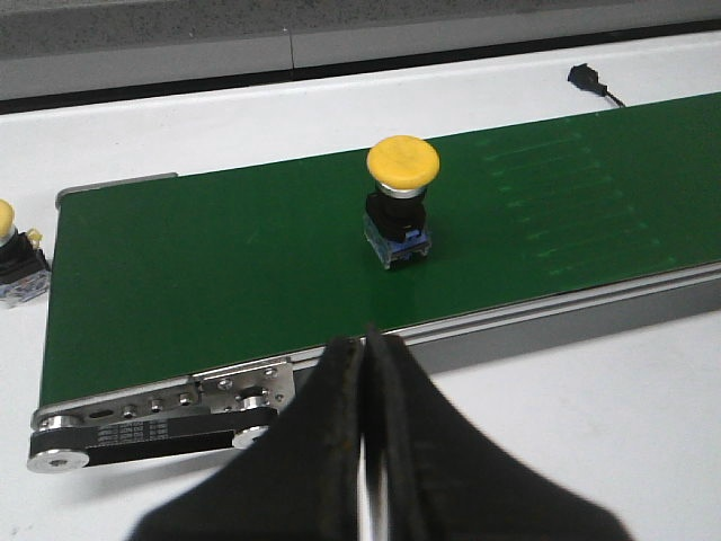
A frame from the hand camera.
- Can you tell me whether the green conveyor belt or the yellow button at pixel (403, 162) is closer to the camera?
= yellow button
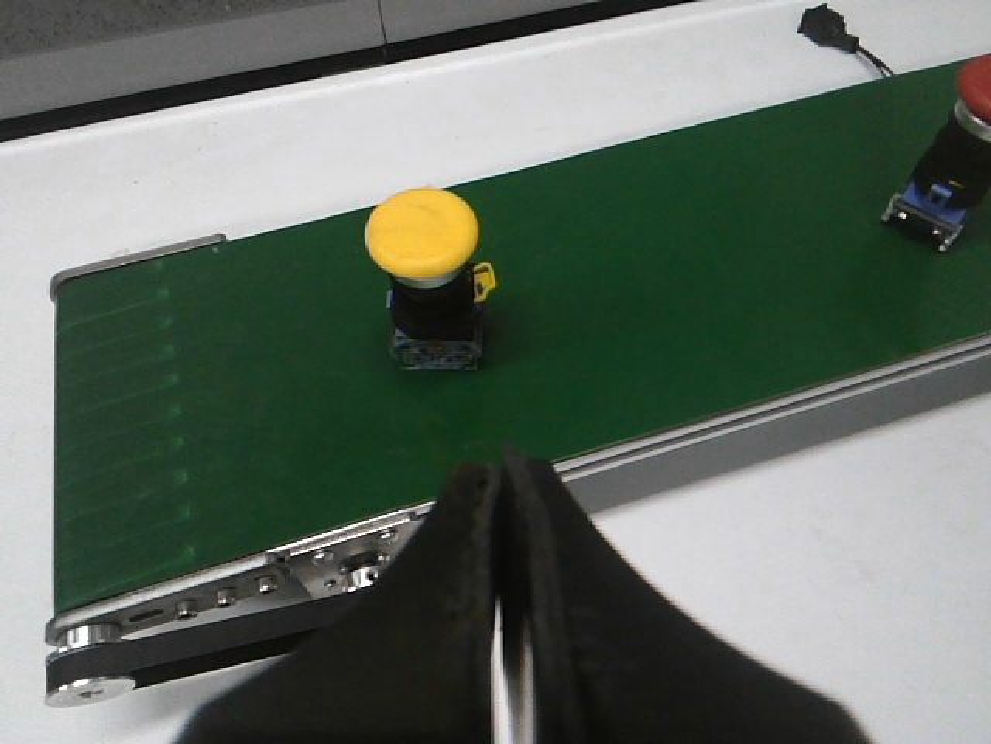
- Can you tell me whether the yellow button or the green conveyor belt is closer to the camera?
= yellow button
